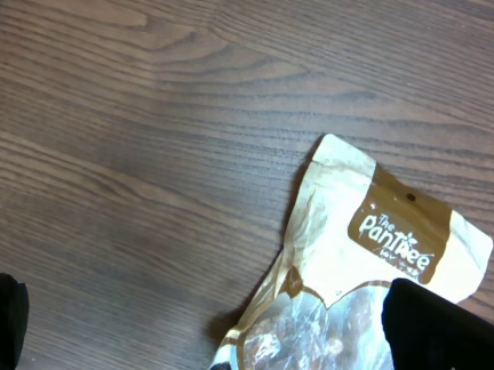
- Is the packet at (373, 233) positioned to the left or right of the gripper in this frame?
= right
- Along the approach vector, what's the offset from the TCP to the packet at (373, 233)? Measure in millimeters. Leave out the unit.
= 141
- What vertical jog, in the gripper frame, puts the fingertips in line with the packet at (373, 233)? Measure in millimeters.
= down by 84
